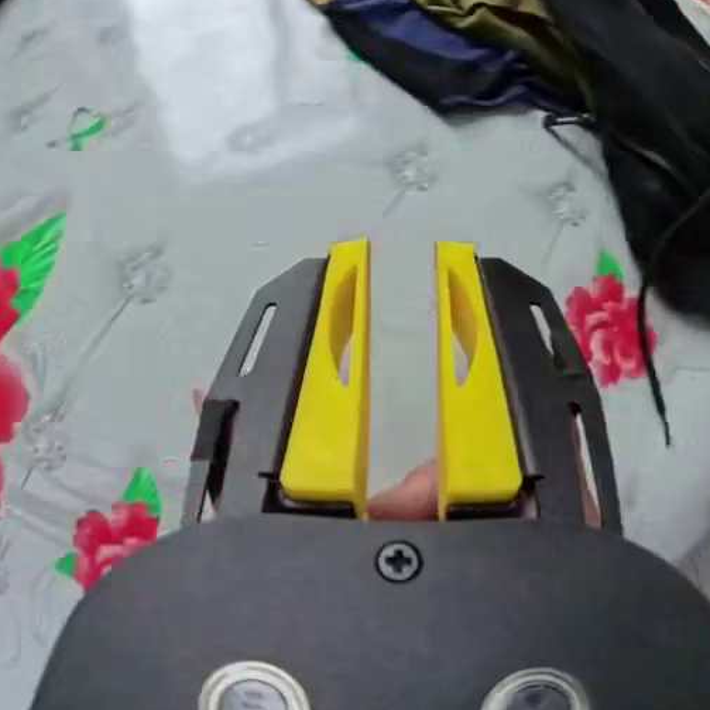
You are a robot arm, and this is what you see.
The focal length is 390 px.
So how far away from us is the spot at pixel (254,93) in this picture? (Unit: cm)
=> approximately 23.9 cm
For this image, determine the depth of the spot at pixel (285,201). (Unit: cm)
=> approximately 22.4 cm
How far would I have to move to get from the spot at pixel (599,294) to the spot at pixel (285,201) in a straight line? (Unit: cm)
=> approximately 20.7 cm
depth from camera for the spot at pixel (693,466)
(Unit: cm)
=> approximately 20.0 cm
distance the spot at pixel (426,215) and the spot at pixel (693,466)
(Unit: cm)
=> approximately 24.4 cm
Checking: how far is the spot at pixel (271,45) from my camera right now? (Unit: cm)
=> approximately 24.9 cm
